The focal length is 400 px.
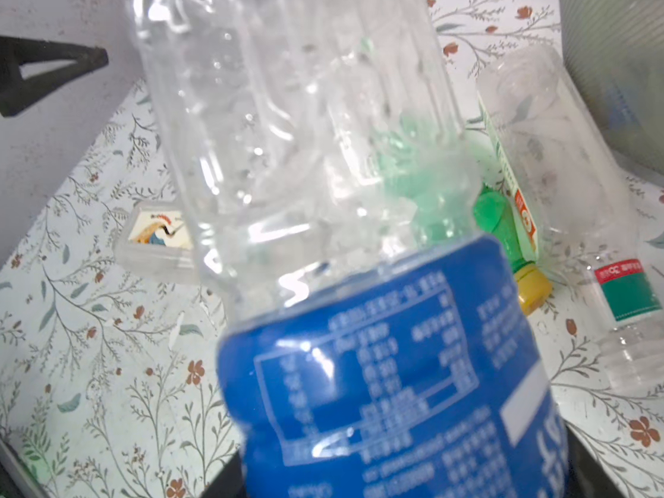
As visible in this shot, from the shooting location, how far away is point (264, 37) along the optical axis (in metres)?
0.066

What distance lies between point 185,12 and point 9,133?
66.4 centimetres

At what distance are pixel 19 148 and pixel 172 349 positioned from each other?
404 mm

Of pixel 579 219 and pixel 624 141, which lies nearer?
pixel 579 219

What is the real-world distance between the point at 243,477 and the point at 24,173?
0.689 meters

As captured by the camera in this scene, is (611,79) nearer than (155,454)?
Yes

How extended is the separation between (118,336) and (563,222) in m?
0.406

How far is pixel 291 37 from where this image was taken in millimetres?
65

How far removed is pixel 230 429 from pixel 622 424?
0.271m

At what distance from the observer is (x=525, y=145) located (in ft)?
0.733

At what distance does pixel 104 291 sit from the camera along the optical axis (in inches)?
18.46

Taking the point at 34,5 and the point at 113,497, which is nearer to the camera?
the point at 113,497

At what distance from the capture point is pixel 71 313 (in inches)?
18.93

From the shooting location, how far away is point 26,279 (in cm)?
54.2

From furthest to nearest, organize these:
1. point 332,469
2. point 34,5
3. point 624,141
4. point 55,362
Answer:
point 34,5, point 55,362, point 624,141, point 332,469

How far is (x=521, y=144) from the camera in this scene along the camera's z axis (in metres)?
0.226

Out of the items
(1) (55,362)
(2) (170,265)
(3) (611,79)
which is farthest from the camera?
(1) (55,362)

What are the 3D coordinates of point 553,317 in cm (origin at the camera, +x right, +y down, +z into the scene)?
(14.4, 4.2, 24.0)

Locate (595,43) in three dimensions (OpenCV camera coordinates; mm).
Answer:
(143, -105, 185)

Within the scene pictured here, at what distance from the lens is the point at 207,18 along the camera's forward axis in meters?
0.067

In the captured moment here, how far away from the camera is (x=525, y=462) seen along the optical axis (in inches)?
2.29

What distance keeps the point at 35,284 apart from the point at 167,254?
0.190 m

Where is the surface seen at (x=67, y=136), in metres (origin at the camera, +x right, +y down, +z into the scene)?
(-0.362, -0.153, 0.643)
